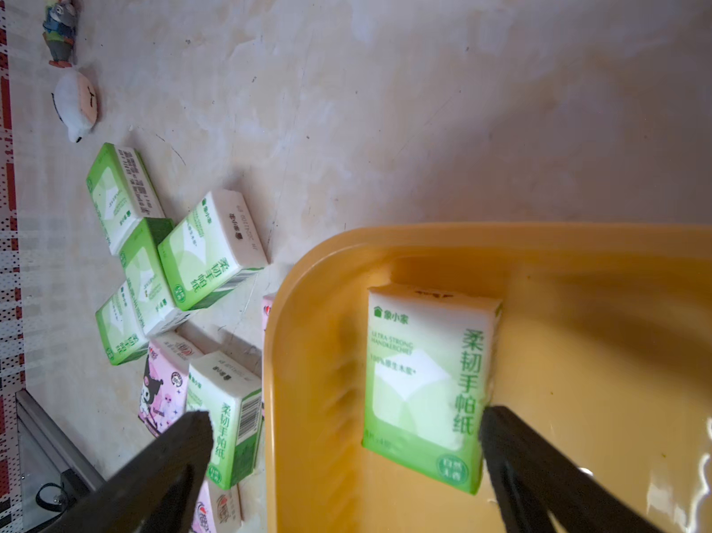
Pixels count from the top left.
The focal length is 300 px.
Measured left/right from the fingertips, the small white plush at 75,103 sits 9.9 inches left.
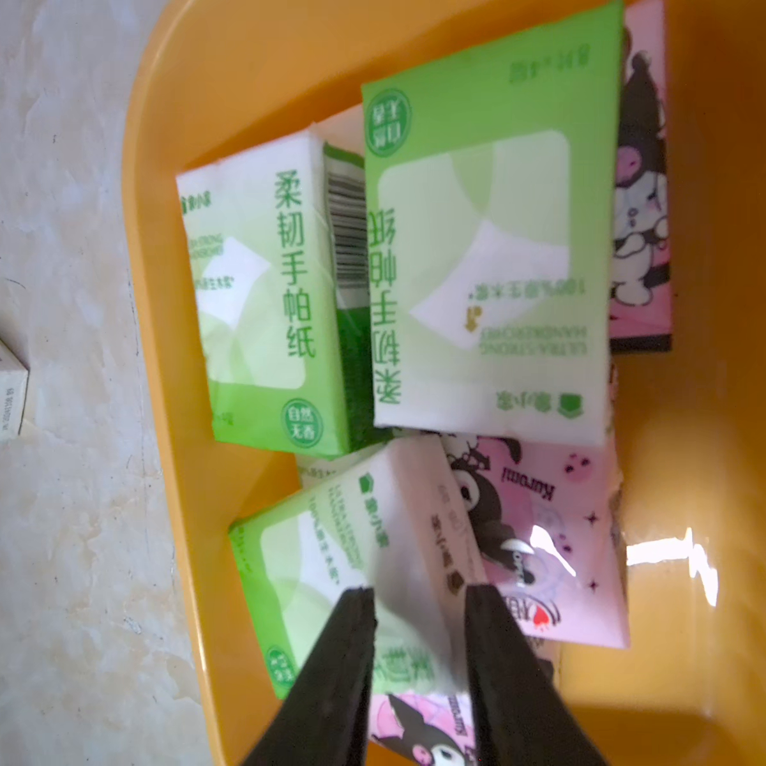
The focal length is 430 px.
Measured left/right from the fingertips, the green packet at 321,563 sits 1.0 inches left.
